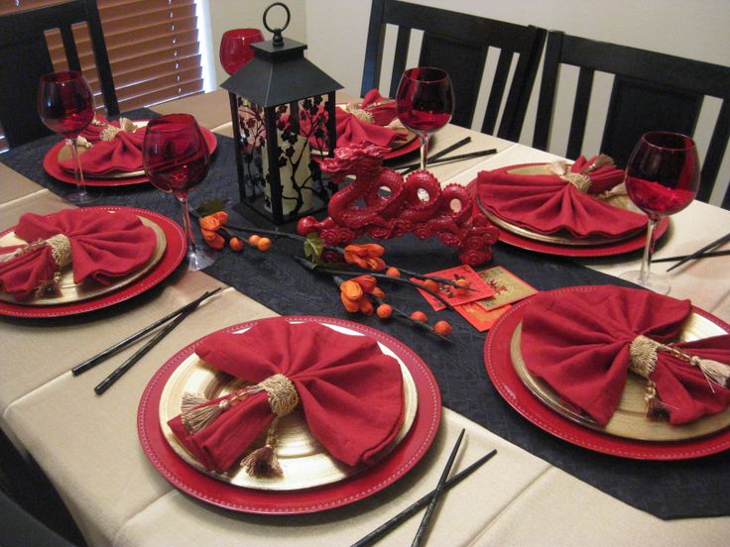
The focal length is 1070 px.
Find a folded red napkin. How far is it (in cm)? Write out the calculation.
Position in the image: (319, 384)
Endpoints: (169, 422), (401, 386)
Span in the image = √((401 − 169)² + (422 − 386)²) = 235 px
Real span ≈ 26.4 cm
Distance = focal length × real span / span in the image = 1070 × 26.4 / 235 = 120.2 cm
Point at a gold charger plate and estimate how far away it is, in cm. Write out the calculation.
Position in the image: (289, 428)
Endpoints: (160, 412), (394, 446)
Span in the image = √((394 − 160)² + (446 − 412)²) = 236 px
Real span ≈ 26.0 cm
Distance = focal length × real span / span in the image = 1070 × 26.0 / 236 = 117.9 cm
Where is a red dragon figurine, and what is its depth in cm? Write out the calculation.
Position in the image: (398, 206)
Endpoints: (322, 170), (497, 234)
Span in the image = √((497 − 322)² + (234 − 170)²) = 186 px
Real span ≈ 26.9 cm
Distance = focal length × real span / span in the image = 1070 × 26.9 / 186 = 154.7 cm
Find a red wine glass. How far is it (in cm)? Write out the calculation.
Position in the image: (661, 190)
Endpoints: (647, 287), (669, 131)
Span in the image = √((669 − 647)² + (287 − 131)²) = 158 px
Real span ≈ 20.7 cm
Distance = focal length × real span / span in the image = 1070 × 20.7 / 158 = 140.2 cm
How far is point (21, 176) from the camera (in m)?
1.859
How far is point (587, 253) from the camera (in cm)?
155.6
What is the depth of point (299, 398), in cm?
119.0
